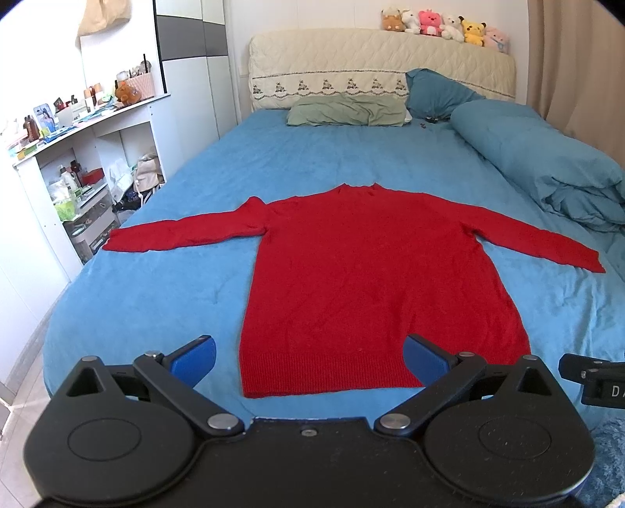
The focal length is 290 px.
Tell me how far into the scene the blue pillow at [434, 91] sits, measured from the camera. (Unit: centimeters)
roughly 133.1 cm
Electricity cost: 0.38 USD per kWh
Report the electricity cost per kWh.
The electricity cost is 0.38 USD per kWh.
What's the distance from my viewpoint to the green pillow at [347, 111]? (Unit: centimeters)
roughly 129.4 cm
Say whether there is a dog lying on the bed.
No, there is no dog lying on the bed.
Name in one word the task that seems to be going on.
Folding
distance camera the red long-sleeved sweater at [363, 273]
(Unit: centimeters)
roughly 47.1 cm
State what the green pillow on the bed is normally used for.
It is normally used to support the head while resting or sleeping.
